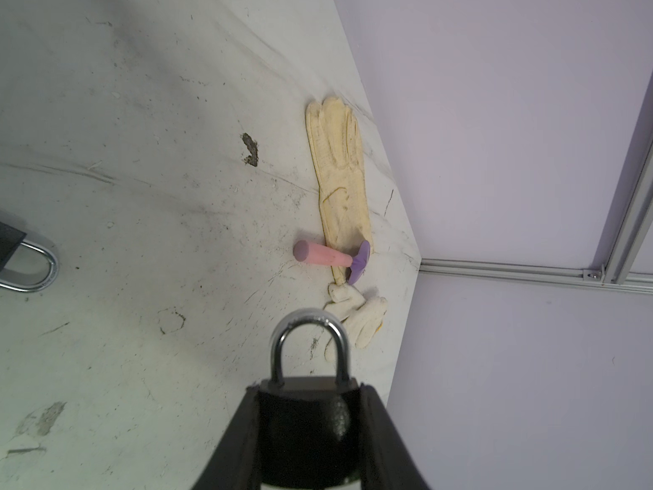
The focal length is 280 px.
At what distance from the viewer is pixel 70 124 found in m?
0.169

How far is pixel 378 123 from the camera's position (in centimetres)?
55.5

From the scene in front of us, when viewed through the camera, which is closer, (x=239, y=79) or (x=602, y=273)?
(x=239, y=79)

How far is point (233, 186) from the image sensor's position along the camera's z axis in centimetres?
27.3

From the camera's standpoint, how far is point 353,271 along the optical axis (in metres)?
0.438

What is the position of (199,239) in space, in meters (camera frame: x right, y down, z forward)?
(-0.113, -0.005, 0.245)

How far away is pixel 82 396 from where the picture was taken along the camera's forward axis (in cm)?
17.9

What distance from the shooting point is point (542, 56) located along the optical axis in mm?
396

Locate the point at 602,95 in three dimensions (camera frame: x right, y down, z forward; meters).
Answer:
(0.375, -0.191, 0.407)

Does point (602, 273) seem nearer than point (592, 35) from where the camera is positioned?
No

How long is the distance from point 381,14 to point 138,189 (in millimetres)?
414

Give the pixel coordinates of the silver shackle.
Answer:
(307, 336)

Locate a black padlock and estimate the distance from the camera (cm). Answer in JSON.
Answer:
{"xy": [305, 436], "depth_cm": 8.5}

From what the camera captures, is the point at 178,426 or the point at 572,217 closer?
the point at 178,426

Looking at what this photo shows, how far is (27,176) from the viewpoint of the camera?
15.4 cm

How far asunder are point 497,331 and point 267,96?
0.691 m

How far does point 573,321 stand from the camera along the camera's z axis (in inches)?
25.12

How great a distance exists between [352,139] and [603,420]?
0.651m

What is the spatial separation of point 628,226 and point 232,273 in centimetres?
65.9
